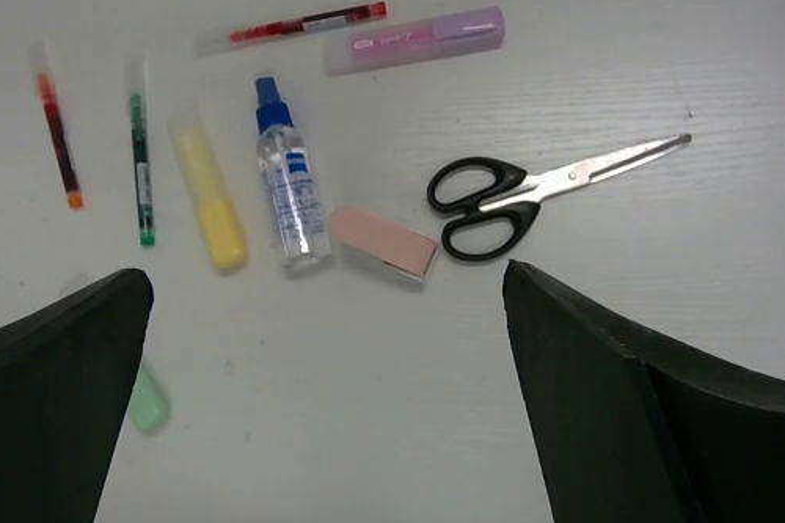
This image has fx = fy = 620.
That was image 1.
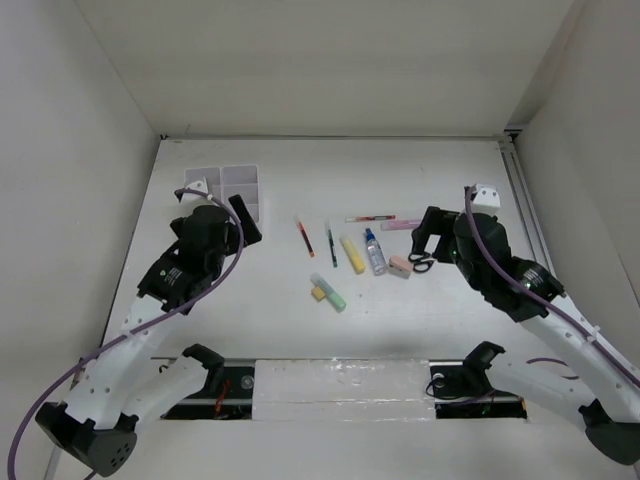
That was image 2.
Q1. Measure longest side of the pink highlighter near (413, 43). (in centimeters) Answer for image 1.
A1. 12.1cm or so.

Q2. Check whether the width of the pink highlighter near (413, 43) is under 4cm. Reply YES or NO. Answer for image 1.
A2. YES.

